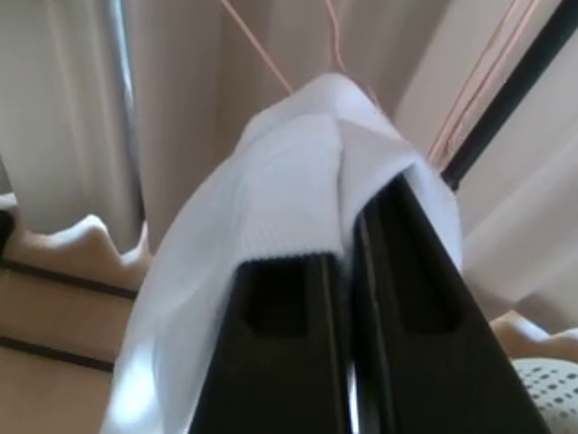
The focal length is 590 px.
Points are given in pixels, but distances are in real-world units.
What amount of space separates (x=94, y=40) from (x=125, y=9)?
0.257ft

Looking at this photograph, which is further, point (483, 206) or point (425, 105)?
point (483, 206)

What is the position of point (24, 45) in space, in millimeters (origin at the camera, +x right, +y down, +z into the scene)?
(-401, -259, 870)

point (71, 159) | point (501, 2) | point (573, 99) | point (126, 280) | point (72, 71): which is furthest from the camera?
point (126, 280)

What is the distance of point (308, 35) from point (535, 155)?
0.375m

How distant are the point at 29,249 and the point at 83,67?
0.668 meters

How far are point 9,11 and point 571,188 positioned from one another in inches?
35.15

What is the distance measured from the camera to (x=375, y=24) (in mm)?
721

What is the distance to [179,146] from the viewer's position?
3.294ft

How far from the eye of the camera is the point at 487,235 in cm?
107.9

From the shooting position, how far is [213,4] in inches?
29.86

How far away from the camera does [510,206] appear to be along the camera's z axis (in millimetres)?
968

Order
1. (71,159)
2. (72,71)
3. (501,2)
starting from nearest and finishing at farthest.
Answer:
(501,2) → (72,71) → (71,159)

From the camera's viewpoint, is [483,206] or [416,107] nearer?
[416,107]

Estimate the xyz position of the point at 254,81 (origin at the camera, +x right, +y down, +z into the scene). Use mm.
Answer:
(-48, -192, 823)

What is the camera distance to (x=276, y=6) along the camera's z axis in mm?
674

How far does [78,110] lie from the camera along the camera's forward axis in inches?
40.41

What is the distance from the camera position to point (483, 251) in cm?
116.8

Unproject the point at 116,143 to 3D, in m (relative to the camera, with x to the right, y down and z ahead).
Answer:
(-0.287, -0.123, 0.971)

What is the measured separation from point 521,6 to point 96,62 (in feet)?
1.799

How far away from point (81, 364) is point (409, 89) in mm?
921

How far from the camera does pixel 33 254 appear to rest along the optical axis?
1367 millimetres
